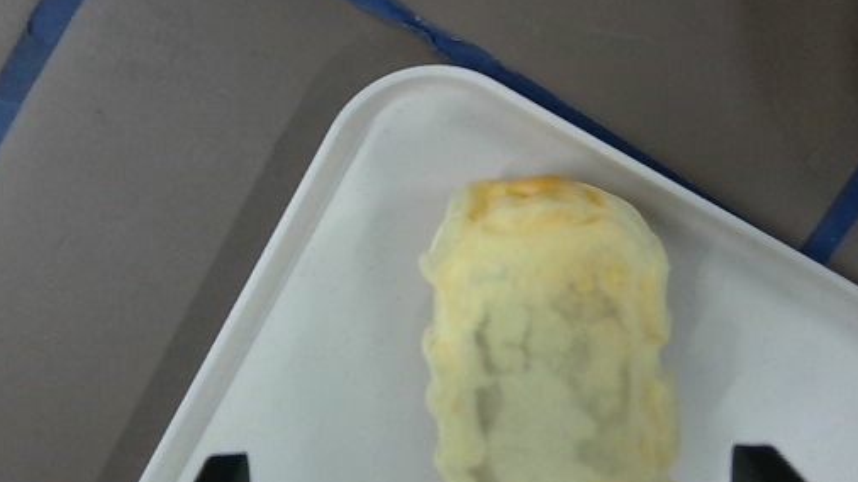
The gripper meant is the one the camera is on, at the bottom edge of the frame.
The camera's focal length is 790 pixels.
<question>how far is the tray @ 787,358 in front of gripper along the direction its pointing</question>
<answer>That'd be 9.4 cm.</answer>
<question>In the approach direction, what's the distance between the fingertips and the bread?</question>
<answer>Roughly 4.6 cm ahead of the tips.</answer>
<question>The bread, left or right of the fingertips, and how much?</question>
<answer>Approximately 2.0 cm to the right.</answer>
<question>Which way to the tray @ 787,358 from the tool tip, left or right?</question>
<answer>Right, judging by the image.</answer>
